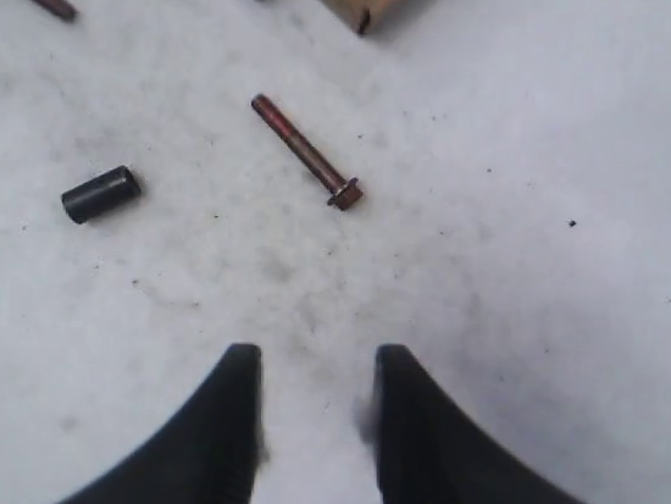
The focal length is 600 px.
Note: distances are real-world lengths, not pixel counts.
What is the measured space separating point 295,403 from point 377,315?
0.202ft

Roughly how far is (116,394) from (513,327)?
0.676ft

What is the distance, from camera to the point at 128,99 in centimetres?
30.0

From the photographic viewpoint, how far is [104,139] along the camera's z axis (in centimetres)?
30.2

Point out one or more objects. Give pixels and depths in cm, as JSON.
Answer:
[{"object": "upper-centre bolt", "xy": [306, 151], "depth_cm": 29.4}]

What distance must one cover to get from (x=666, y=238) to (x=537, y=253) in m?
0.065

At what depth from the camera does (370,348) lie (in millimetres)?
311

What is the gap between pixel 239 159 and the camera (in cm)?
30.3

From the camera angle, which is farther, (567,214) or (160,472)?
(567,214)

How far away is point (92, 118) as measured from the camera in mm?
301

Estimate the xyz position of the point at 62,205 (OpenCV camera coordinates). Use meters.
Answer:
(-0.139, -0.024, 0.303)

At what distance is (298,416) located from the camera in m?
0.312

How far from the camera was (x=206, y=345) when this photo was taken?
1.015ft

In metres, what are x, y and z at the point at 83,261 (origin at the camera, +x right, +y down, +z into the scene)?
(-0.129, 0.005, 0.305)

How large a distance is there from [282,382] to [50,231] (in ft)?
0.465

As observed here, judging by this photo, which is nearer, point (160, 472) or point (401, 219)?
point (160, 472)

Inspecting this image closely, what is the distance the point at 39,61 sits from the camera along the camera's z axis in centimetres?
29.8

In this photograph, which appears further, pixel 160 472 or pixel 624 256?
pixel 624 256
